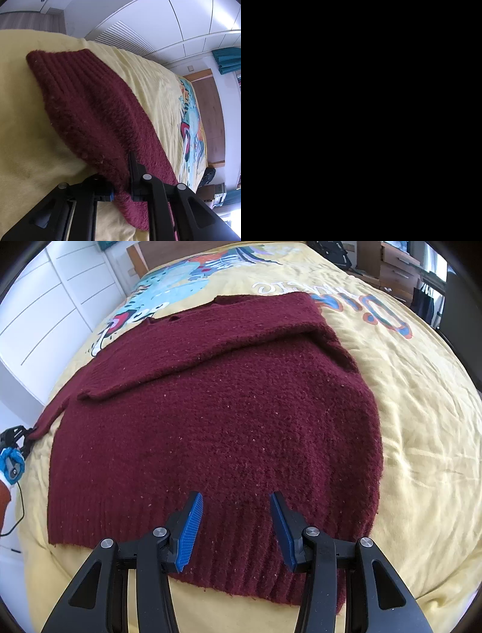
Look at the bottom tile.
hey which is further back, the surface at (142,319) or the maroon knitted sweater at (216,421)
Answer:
The surface at (142,319) is the farther one.
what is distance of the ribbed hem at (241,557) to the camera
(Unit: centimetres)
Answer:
11.9 centimetres or so.
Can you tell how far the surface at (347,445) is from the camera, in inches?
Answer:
Depth: 5.3 inches.
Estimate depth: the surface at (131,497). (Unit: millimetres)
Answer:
Depth: 154 millimetres.
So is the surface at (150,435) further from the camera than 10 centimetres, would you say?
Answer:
Yes
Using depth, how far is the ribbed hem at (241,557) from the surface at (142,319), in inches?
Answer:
About 23.2 inches, straight-line.
